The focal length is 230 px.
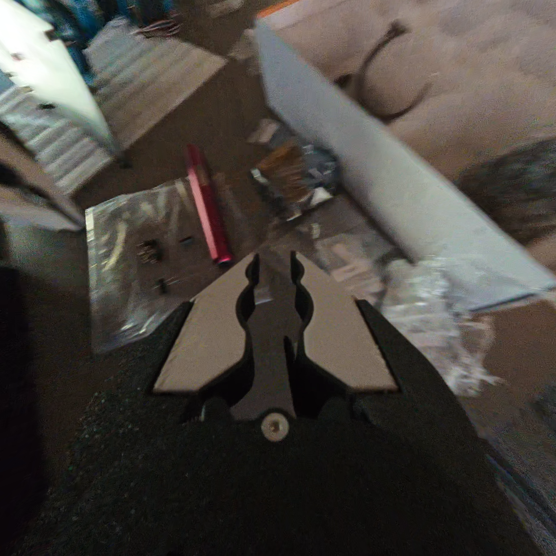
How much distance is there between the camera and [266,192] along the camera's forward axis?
250 mm

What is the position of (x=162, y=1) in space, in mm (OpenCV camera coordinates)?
(-182, -438, 369)

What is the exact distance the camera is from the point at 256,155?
283 mm

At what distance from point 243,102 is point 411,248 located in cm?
29.1

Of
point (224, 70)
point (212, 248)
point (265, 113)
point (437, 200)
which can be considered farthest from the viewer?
point (224, 70)

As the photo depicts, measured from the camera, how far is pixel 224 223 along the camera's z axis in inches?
9.98

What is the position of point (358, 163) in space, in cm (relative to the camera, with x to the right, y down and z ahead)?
(7.2, -10.2, 20.9)

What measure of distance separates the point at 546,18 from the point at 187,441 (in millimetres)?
420

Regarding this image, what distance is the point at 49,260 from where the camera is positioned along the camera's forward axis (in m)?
0.26

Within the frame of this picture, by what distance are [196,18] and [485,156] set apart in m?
0.51

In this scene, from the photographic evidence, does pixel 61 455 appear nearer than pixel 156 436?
No

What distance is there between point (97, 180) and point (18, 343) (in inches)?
7.92

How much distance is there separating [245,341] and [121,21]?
0.64 metres

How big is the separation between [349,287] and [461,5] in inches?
12.10

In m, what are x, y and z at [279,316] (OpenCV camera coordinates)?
(0.001, 0.036, 0.213)

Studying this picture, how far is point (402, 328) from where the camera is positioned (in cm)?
17.7

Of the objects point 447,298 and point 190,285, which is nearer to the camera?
point 447,298

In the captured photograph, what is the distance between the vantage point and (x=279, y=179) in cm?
23.9

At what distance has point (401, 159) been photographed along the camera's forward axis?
0.537 feet

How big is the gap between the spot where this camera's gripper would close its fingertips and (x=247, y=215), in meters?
0.12

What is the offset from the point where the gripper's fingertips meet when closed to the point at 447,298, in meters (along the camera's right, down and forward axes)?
(0.130, 0.031, 0.025)

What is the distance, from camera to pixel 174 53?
0.37 meters

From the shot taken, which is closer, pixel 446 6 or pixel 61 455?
pixel 61 455

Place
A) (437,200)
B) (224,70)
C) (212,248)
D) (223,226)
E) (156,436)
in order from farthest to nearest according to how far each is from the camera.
(224,70) > (223,226) > (212,248) > (437,200) > (156,436)

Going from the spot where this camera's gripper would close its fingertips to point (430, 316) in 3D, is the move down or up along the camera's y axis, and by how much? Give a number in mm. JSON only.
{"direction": "down", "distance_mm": 43}

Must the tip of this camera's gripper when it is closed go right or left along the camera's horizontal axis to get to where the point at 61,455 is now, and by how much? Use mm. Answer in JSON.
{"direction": "left", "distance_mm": 180}

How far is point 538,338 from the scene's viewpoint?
18.3 cm
